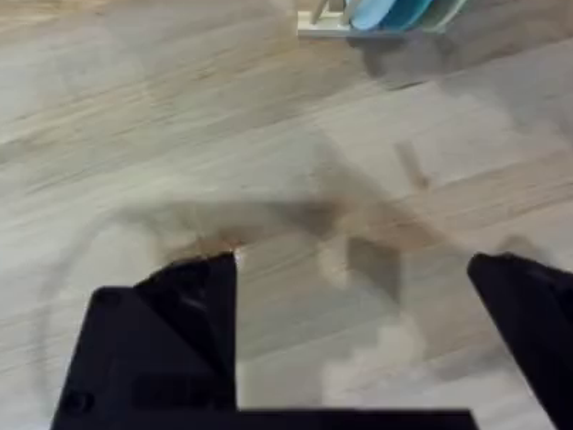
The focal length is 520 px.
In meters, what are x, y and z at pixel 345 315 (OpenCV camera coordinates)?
(0.049, 0.085, 0.439)

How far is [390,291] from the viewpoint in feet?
1.464

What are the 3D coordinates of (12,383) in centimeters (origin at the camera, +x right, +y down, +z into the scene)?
(-22.0, 13.6, 39.4)

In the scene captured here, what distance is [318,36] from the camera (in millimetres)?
455

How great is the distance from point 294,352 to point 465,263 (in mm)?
166

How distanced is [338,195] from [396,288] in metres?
0.093

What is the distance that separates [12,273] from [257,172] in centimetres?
21.8

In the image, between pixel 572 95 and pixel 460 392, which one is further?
pixel 572 95

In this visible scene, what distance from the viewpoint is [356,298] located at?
0.441 meters

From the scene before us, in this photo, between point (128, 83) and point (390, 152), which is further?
point (390, 152)

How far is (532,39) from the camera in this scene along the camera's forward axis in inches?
19.04

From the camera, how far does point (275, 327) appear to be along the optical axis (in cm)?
42.9

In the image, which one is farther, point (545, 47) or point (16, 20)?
point (545, 47)

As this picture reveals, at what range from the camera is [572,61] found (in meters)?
0.487

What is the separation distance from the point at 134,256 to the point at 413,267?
0.236 meters

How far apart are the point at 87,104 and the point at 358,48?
0.237 meters

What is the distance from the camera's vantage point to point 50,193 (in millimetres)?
411

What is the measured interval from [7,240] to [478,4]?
17.82 inches

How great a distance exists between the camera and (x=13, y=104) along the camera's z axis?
412 millimetres

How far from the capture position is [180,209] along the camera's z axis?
426 mm

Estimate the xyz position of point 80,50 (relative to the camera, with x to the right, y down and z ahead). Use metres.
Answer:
(-0.174, -0.139, 0.424)
